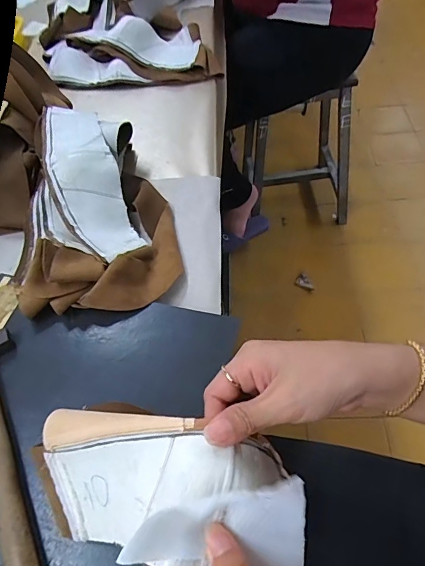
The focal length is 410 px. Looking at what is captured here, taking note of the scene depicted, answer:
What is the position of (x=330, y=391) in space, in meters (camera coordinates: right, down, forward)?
(0.073, 0.067, 0.252)

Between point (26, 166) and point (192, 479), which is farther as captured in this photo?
point (26, 166)

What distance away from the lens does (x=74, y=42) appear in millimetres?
818

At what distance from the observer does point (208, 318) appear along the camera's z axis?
435 mm

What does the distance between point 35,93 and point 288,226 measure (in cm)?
99.4

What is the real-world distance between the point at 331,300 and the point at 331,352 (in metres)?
1.059

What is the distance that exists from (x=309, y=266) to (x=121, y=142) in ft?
2.949

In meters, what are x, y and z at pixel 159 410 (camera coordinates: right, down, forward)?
(-0.052, 0.127, 0.405)

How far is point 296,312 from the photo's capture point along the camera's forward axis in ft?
4.142

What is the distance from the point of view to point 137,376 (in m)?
0.420

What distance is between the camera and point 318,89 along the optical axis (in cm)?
110.6

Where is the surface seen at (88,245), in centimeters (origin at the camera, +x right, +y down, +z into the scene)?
(-14.3, -4.3, 47.2)

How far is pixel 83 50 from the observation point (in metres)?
0.805

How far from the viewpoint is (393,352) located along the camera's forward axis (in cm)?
27.1

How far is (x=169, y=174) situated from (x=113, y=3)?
56.1cm

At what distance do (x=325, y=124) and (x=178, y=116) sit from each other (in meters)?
0.803

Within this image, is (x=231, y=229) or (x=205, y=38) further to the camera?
(x=231, y=229)

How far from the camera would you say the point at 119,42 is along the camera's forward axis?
756 mm

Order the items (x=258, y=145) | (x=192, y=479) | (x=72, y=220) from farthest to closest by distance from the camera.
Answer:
1. (x=258, y=145)
2. (x=72, y=220)
3. (x=192, y=479)

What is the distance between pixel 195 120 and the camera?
26.74 inches

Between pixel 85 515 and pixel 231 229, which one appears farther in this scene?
pixel 231 229

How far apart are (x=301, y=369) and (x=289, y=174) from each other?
1.291m

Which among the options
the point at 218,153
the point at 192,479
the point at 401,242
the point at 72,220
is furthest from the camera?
the point at 401,242
